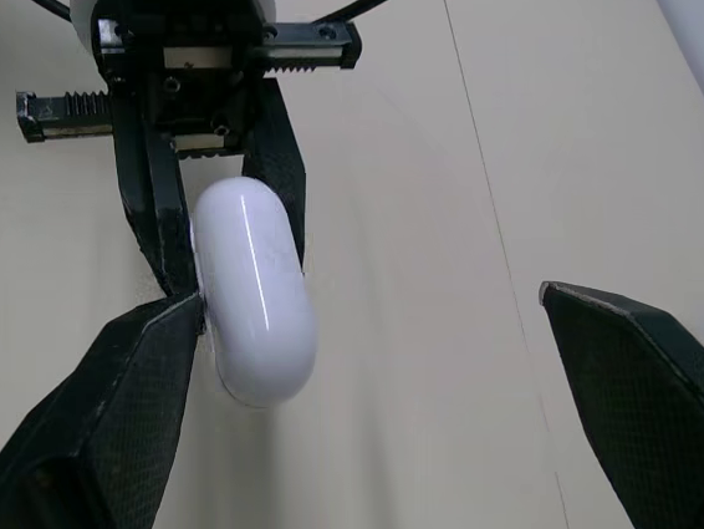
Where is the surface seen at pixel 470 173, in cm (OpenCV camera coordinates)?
(9.0, -6.9, 37.4)

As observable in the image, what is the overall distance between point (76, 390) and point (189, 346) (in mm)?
30

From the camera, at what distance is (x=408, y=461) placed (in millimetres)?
259

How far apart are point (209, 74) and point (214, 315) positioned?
0.078m

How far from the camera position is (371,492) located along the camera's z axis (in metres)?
0.243

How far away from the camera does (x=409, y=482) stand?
0.834ft

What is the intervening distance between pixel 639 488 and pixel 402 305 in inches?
8.77

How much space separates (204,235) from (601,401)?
0.273 ft

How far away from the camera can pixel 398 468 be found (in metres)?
0.255

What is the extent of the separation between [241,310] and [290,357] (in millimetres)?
13

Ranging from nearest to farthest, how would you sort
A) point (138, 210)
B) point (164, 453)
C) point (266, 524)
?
point (164, 453) < point (138, 210) < point (266, 524)

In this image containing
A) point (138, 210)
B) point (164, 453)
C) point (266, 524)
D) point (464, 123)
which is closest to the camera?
point (164, 453)

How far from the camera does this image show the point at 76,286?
22.1cm

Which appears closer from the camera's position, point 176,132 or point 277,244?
point 277,244

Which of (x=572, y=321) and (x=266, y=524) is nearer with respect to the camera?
(x=572, y=321)

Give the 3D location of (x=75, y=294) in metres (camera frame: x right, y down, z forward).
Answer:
(-0.127, 0.014, 0.219)

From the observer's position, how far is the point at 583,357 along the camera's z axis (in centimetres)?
8.8

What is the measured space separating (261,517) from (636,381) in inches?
7.52

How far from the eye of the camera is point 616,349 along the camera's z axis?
0.253 ft

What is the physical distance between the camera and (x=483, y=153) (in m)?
0.391

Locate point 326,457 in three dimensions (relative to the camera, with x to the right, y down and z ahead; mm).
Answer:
(-13, 95, 240)

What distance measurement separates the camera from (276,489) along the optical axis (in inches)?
8.81

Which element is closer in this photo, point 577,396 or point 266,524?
point 577,396
